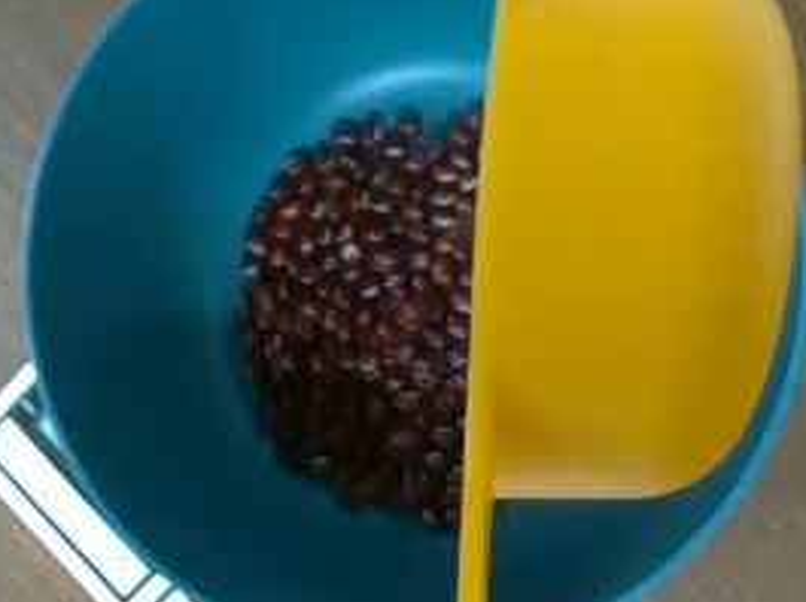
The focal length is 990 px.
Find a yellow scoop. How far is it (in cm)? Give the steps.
Position in the image: (640, 126)
Edges: (473, 331), (771, 355)
Size in the image = sqrt((771 - 473)^2 + (355 - 331)^2) = 299 px
Physical size: about 3.0 cm
Distance = focal length * physical size / size in the image = 990 * 3.0 / 299 = 9.9 cm
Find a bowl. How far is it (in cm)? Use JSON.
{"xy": [308, 19], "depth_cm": 24.2}
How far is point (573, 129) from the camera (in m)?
0.093
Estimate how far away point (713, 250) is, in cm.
9.6
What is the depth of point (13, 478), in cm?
30.5
